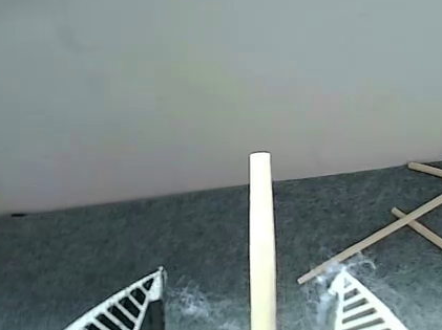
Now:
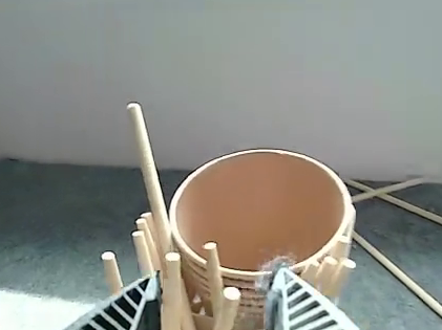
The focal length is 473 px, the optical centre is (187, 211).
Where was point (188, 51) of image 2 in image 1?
[185, 68]
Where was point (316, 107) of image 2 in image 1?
[370, 94]
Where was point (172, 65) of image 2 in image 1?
[169, 87]
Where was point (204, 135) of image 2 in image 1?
[229, 152]
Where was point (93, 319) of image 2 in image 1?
on the gripper
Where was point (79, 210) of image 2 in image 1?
[106, 272]
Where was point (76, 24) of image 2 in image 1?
[34, 68]
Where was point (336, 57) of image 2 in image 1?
[391, 30]
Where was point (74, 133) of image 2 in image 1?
[74, 178]
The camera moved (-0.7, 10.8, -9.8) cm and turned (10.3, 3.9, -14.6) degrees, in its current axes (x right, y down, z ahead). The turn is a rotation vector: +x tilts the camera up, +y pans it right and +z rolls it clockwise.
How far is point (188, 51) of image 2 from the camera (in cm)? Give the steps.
Match in image 1: (185, 68)
Lens distortion: small
With the camera's turn undone = (185, 68) rotated by (-10.3, -3.9, 14.6) degrees = (178, 156)
Disparity in y = 156 - 51 = 105 px
Pixels from centre = 156 - 211 = -55 px
Depth = (focal length * move down - pixels from centre * move ahead) / disparity = (473 * 10.8 - (-55) * (-9.8)) / 105 = (5108.4 - 539) / 105 = 4569.4 / 105 = 43.5 cm
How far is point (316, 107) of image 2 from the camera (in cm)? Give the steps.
Match in image 1: (370, 94)
Lens distortion: small
With the camera's turn undone = (370, 94) rotated by (-10.3, -3.9, 14.6) degrees = (343, 225)
Disparity in y = 225 - 107 = 118 px
Pixels from centre = 225 - 211 = 14 px
Depth = (focal length * move down - pixels from centre * move ahead) / disparity = (473 * 10.8 - 14 * (-9.8)) / 118 = (5108.4 - (-137.2)) / 118 = 5245.6 / 118 = 44.5 cm
